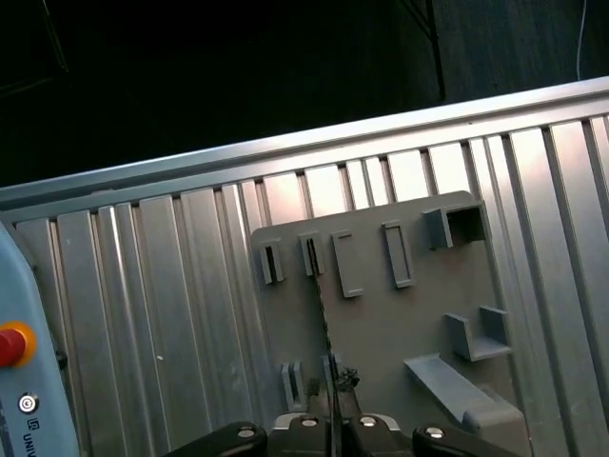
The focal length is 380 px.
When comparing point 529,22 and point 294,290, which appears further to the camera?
point 529,22

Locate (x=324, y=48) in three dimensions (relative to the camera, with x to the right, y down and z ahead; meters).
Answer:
(0.070, -0.597, 1.208)

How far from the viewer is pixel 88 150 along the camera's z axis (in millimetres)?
1205

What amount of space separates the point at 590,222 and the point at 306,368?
0.300m

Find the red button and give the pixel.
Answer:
[7,346]

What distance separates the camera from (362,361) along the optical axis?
0.340 meters

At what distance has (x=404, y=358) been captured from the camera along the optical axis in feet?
1.117

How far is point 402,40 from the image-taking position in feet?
3.958

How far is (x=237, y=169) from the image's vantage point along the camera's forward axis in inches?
13.95

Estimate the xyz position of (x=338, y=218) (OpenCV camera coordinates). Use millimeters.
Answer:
(32, -14, 345)

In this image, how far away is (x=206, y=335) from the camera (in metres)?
0.346

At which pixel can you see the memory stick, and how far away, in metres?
[323,315], 0.335 metres

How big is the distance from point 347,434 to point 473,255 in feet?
0.907

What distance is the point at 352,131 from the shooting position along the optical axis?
35.6 centimetres

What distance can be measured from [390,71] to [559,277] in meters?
1.017

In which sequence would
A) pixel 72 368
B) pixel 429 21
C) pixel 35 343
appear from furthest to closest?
pixel 429 21 > pixel 72 368 > pixel 35 343

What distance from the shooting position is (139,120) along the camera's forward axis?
1207mm

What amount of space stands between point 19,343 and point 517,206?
44.7cm
